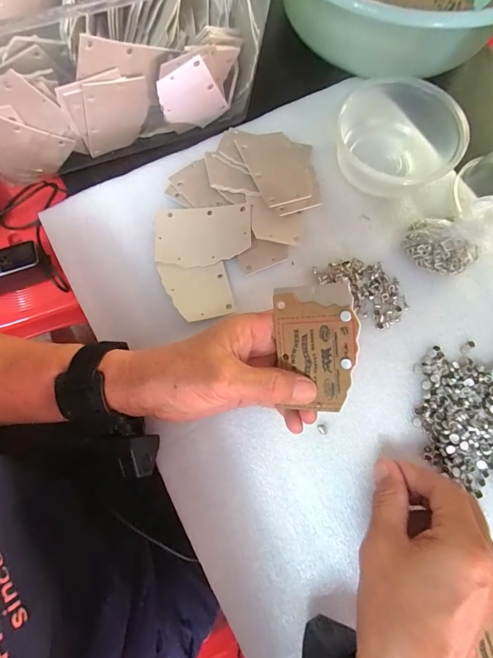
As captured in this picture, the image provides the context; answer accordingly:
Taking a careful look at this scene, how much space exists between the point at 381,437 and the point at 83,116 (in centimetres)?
36.1

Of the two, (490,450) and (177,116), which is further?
(177,116)

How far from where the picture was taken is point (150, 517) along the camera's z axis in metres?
0.349

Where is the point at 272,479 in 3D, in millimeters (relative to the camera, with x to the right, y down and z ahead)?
(19, 113, 273)

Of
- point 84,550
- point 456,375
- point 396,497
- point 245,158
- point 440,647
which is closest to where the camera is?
point 440,647

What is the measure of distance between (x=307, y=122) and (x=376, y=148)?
9.0 cm

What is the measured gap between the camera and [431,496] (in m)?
0.225

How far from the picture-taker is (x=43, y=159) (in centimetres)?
33.1

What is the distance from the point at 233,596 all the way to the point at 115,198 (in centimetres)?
34.2

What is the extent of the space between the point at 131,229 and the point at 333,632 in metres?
0.338

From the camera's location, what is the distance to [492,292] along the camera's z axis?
323 millimetres

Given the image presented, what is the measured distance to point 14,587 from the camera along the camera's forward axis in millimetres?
200

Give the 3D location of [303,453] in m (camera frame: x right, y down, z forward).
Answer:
(0.044, 0.096, 0.279)

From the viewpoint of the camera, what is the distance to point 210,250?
12.55 inches

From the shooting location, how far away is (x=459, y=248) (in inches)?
11.85

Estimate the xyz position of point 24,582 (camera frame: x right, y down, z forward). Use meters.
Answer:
(-0.127, 0.145, 0.208)

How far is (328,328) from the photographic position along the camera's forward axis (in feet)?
0.782

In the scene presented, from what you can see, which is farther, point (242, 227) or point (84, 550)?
point (242, 227)

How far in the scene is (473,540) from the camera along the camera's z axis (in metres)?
0.193

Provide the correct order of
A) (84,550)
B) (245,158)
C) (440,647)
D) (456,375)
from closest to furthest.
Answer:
(440,647)
(84,550)
(456,375)
(245,158)

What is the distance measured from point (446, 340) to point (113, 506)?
32.0 cm

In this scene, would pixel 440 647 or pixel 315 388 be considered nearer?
pixel 440 647

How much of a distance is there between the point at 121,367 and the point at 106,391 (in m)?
0.019
